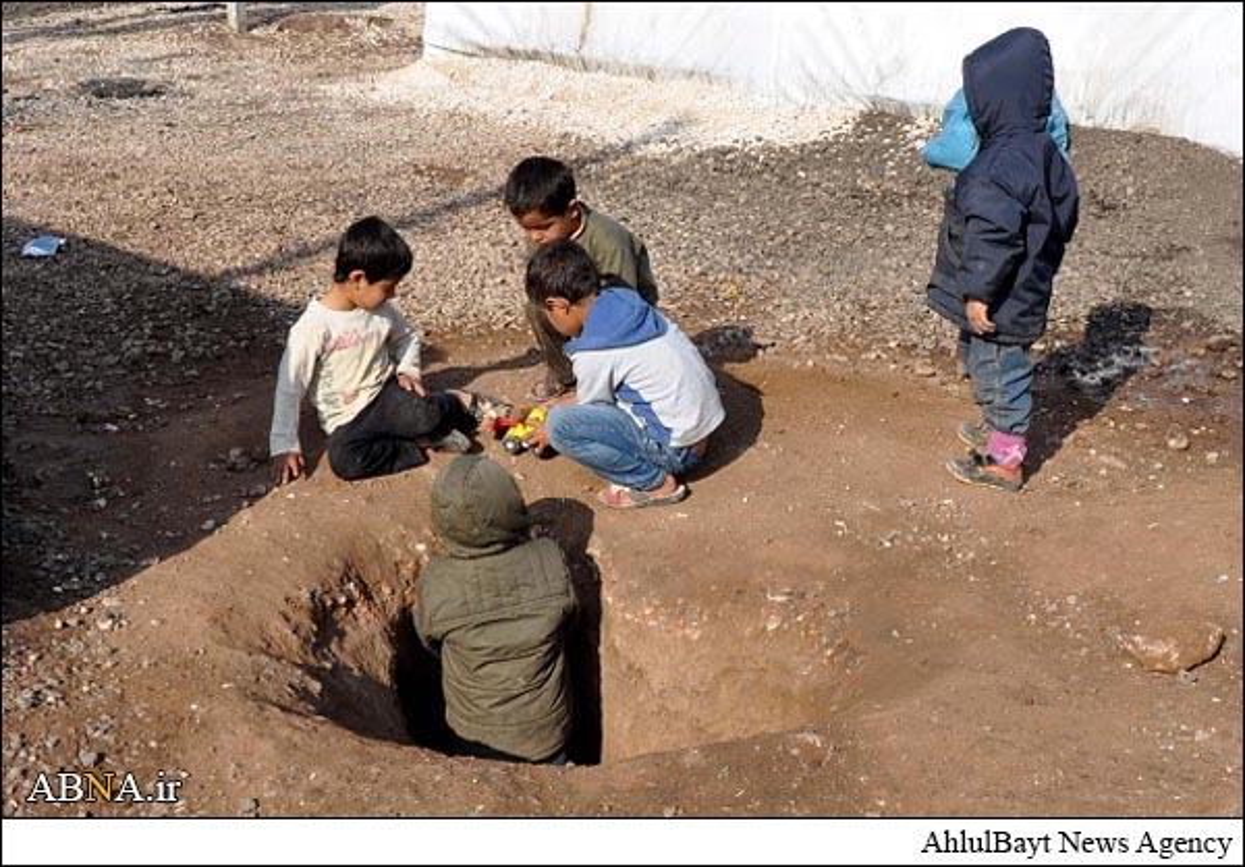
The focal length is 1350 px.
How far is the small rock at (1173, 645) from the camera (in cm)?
409.0
